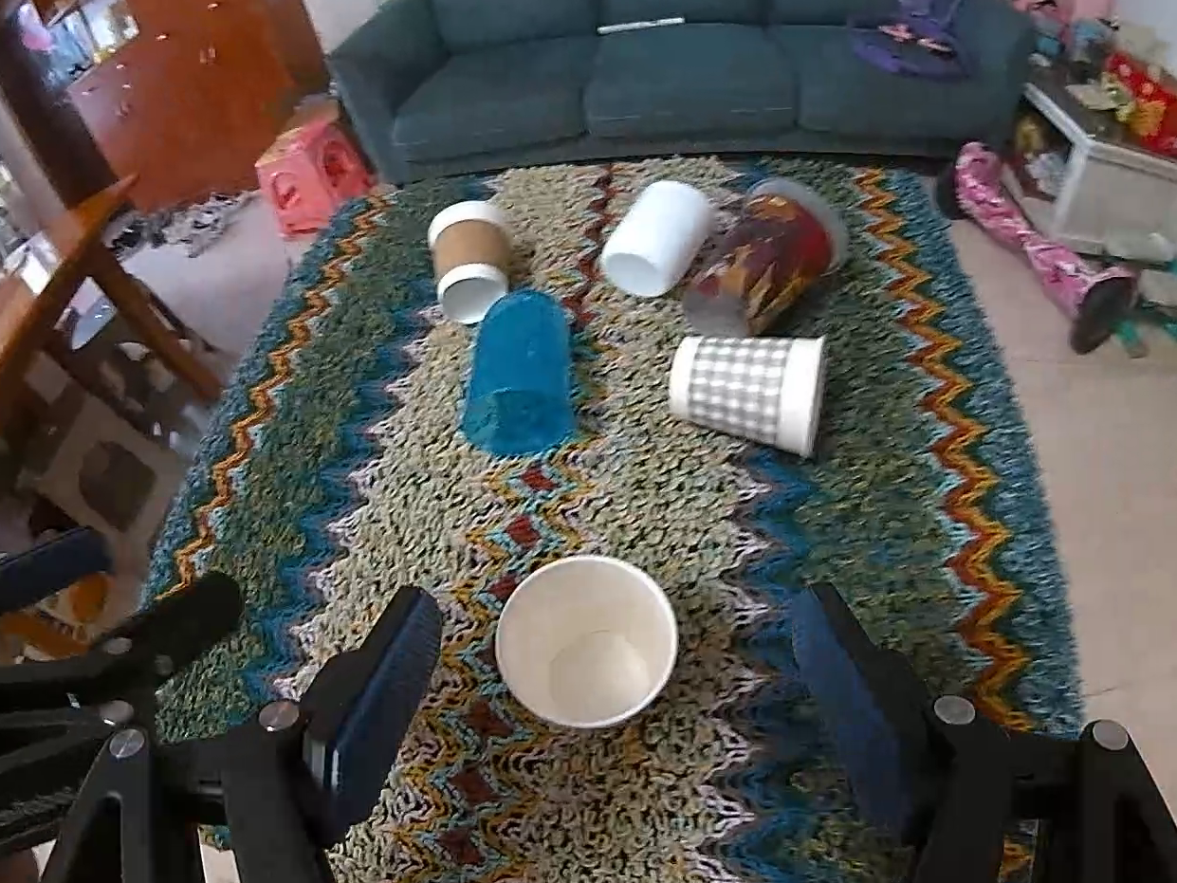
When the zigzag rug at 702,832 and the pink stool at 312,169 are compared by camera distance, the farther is the pink stool.
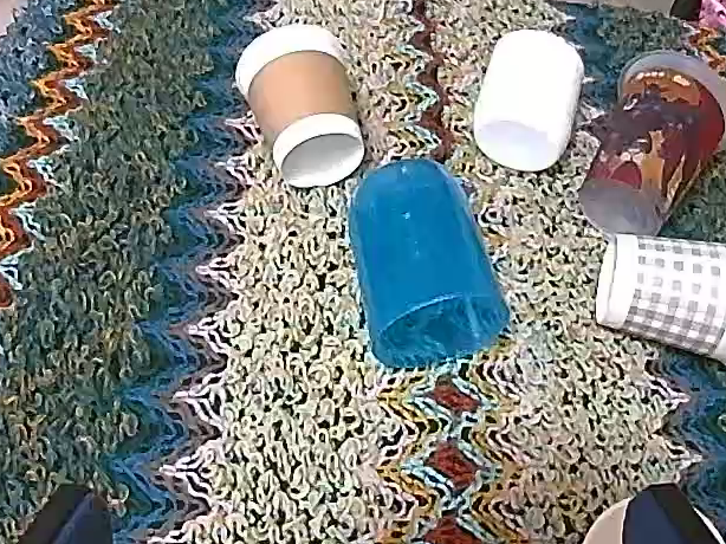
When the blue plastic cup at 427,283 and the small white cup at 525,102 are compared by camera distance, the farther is the small white cup.
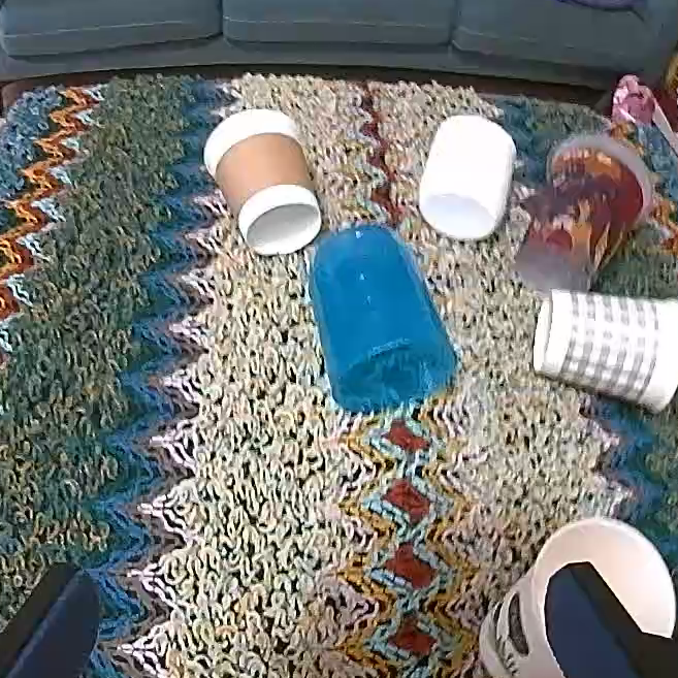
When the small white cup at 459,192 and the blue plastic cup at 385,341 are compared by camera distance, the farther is the small white cup.
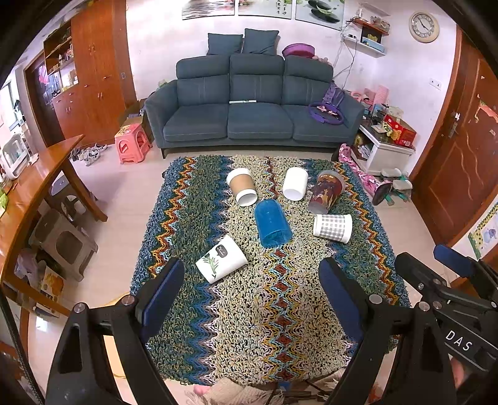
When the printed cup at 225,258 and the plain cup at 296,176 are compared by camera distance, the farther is the plain cup.
